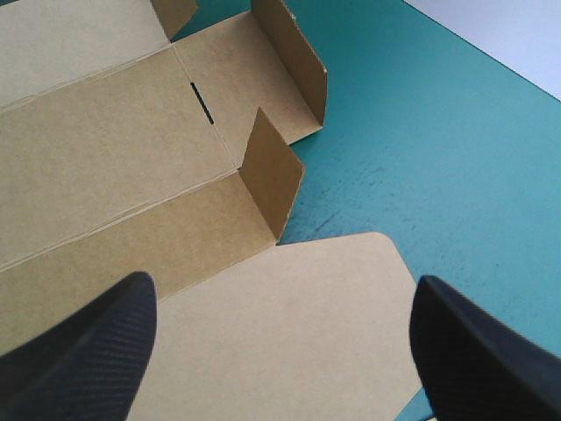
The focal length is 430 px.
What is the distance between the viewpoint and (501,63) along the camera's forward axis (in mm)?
527

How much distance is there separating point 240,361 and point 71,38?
0.413 m

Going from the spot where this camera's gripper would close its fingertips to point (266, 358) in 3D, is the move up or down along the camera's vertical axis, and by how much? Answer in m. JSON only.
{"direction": "down", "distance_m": 0.117}

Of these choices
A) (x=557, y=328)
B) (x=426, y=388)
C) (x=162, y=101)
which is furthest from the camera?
(x=162, y=101)

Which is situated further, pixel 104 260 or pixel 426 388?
pixel 104 260

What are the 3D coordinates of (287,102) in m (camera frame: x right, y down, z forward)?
(0.010, -0.100, 0.491)

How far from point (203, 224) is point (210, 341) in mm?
110

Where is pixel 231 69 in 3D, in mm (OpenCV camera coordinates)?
(-56, -140, 506)

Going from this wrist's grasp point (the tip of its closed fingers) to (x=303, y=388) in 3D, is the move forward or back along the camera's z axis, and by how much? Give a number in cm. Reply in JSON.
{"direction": "forward", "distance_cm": 25.5}

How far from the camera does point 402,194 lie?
1.484 ft

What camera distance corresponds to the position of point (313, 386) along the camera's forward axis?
37.8 centimetres

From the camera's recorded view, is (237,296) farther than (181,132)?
No

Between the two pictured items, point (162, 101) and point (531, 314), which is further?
point (162, 101)

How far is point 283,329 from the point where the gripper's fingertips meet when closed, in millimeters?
290

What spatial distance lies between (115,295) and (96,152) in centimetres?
39.3

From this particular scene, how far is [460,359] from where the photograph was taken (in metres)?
0.094

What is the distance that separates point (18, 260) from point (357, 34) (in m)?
0.445

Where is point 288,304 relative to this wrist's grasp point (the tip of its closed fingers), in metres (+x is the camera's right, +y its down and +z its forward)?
(0.007, 0.075, 0.282)

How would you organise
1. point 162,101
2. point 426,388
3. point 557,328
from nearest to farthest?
point 426,388 < point 557,328 < point 162,101

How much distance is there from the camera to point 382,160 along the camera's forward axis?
46.8 centimetres

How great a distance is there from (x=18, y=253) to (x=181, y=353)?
18.4 cm

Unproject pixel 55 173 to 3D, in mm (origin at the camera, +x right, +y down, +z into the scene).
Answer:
(-229, -17, 448)

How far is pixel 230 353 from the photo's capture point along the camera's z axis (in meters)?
0.386

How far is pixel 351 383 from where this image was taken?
380 millimetres

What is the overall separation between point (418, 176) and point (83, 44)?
41.1 cm

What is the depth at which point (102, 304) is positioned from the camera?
9.7 cm

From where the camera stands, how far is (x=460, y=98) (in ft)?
1.649
